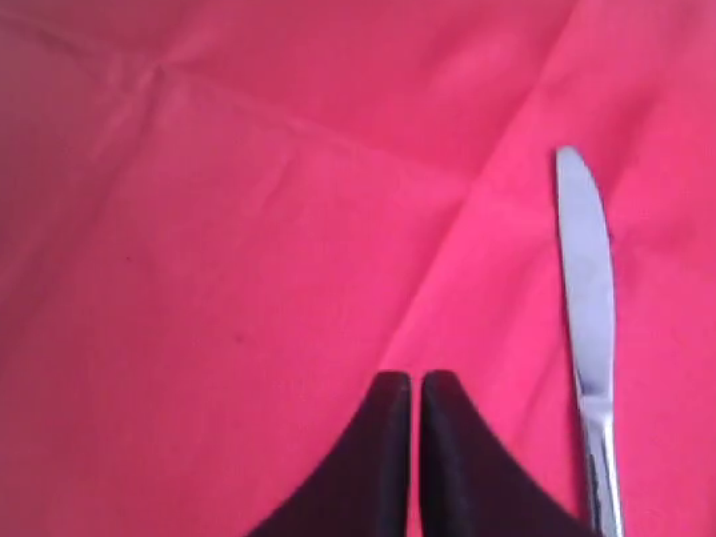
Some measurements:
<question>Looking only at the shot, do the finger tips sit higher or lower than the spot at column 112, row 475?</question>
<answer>In the shot, the finger tips appear higher than the spot at column 112, row 475.</answer>
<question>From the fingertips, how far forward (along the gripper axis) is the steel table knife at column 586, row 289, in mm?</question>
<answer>The steel table knife at column 586, row 289 is 115 millimetres ahead.</answer>
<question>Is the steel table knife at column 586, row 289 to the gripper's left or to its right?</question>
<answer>Right!</answer>
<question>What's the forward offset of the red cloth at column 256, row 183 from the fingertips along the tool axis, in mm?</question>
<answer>Still 163 millimetres.</answer>
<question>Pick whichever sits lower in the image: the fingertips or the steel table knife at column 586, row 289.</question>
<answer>The fingertips are lower in the image.</answer>
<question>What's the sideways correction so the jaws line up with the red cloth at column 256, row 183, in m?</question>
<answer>From here, 0.062 metres to the left.</answer>
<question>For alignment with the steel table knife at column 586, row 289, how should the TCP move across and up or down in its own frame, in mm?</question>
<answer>Shift 65 millimetres to the right and 30 millimetres down.</answer>
